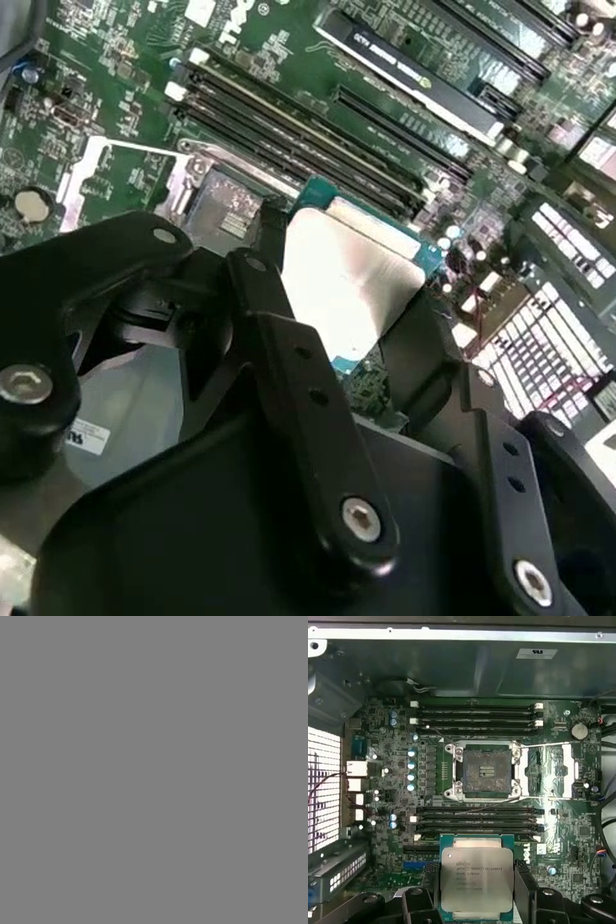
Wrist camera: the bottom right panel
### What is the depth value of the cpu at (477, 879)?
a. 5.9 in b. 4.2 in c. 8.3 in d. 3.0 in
a.

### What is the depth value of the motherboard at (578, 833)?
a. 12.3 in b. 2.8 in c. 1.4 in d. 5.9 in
a.

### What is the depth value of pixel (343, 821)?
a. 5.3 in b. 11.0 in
b.

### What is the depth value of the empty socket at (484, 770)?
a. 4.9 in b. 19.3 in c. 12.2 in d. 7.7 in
c.

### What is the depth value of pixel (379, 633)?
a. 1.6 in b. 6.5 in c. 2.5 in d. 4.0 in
b.

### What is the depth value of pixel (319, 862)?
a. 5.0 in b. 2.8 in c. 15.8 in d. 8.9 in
d.

